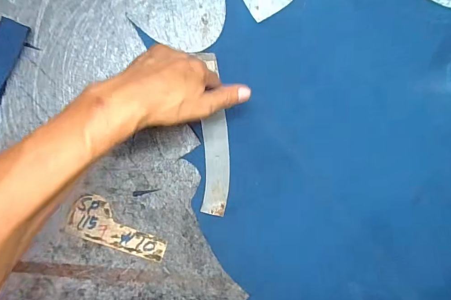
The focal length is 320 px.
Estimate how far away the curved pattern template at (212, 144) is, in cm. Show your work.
Edges: (207, 52), (216, 216)
True size ≈ 21.5 cm
Size in the image = √((216 − 207)² + (216 − 52)²) = 164 px
Depth = focal length × true size ÷ size in the image = 320 × 21.5 ÷ 164 = 42.0 cm
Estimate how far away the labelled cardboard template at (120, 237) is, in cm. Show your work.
Edges: (70, 211), (166, 244)
True size ≈ 13.2 cm
Size in the image = √((166 − 70)² + (244 − 211)²) = 102 px
Depth = focal length × true size ÷ size in the image = 320 × 13.2 ÷ 102 = 41.4 cm
